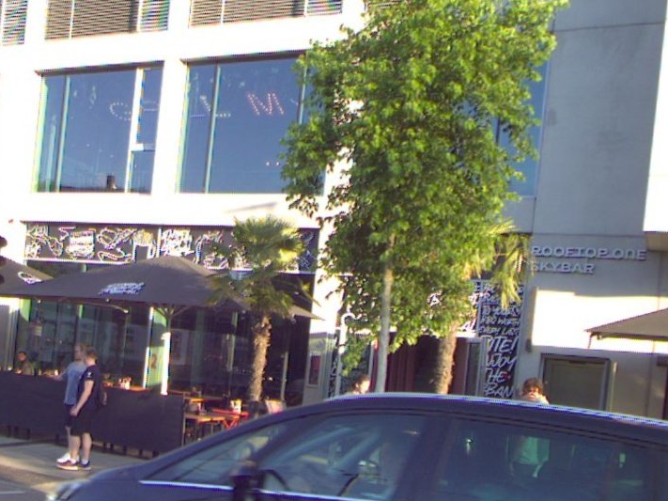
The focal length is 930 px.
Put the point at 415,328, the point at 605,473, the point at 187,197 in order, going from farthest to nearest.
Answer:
the point at 187,197
the point at 415,328
the point at 605,473

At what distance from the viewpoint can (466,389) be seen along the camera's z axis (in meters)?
18.8

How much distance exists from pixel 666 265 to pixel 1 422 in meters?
12.1

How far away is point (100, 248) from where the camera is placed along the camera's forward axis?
2211 centimetres

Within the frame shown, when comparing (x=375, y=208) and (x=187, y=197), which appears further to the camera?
(x=187, y=197)

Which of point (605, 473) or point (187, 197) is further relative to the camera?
point (187, 197)

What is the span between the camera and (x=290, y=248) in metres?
14.3

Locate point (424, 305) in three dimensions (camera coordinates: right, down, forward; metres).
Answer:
(1.03, 0.64, 11.48)

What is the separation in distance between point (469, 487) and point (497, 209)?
5.90 metres

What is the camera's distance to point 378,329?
11.3m

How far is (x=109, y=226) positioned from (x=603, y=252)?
10.8 meters

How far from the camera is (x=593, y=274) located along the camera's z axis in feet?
59.9

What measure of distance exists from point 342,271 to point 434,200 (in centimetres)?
145

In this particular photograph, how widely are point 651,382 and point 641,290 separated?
5.18 feet

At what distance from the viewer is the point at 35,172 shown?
23.4 m

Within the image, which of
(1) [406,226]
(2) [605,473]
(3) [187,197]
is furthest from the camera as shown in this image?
(3) [187,197]

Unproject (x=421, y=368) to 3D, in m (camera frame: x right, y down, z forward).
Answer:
(2.20, 3.01, 25.01)

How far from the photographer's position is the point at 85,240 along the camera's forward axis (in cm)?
2229

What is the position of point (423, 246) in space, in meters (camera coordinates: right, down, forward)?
(0.91, -0.02, 10.42)

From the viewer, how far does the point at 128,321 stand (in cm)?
2549

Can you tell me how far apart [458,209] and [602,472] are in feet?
21.2

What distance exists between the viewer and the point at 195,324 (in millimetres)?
23992
